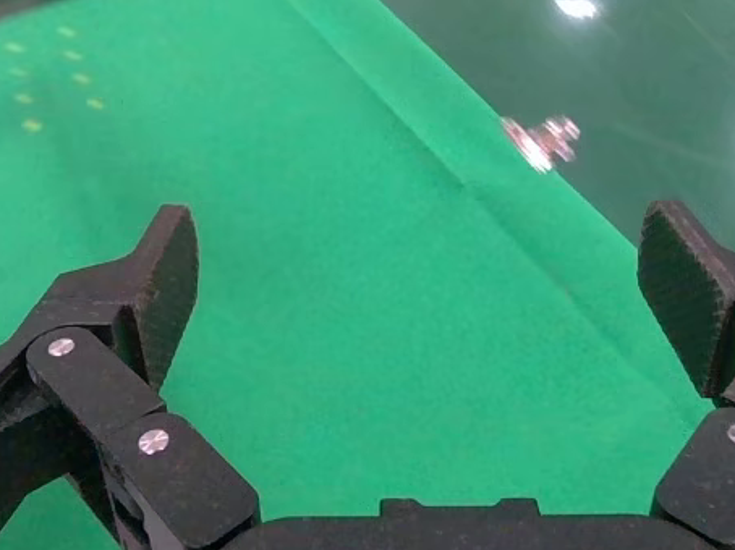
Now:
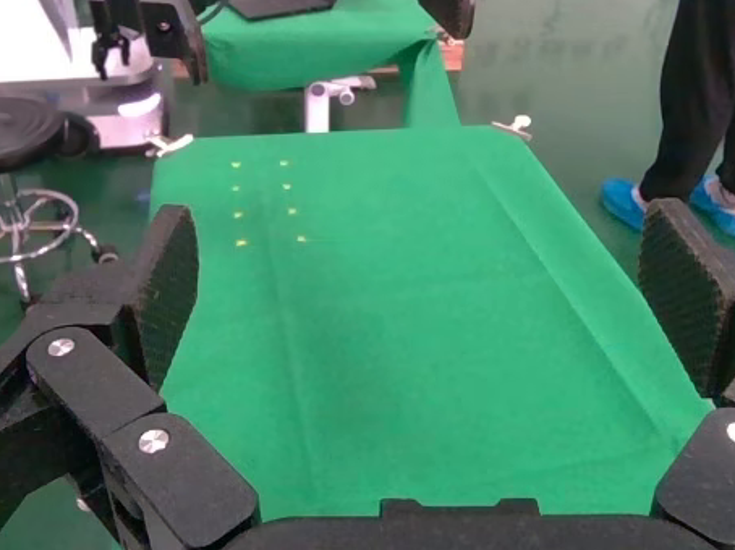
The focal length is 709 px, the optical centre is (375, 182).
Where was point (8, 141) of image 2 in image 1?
out of view
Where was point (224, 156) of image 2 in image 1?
[1, 39]
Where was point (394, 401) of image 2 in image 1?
[208, 234]
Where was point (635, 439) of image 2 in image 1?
[440, 198]
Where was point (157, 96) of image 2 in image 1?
out of view
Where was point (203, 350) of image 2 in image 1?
[10, 243]
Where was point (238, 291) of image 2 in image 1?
[39, 175]
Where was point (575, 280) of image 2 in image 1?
[376, 65]
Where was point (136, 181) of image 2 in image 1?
out of view
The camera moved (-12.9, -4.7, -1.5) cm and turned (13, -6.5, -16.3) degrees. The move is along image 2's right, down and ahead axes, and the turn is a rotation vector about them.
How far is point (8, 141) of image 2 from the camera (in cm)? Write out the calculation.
In image 1: out of view, so can't triangulate
Depth by eye ≈ 139.5 cm
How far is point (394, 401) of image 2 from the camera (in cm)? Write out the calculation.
In image 1: (208, 234)
Lens distortion: small
Without the rotation = (208, 234) rotated by (-13, 6.5, 16.3) degrees = (255, 357)
Shift in x = 255 − 394 = -139 px
Pixels from centre = 255 − 375 = -120 px
Depth = (focal length × move right − pixels from centre × move ahead) / shift = (709 × (-12.9) − (-120) × (-1.5)) / (-139) = (-9146.1 − 180) / (-139) = -9326.1 / (-139) = 67.1 cm
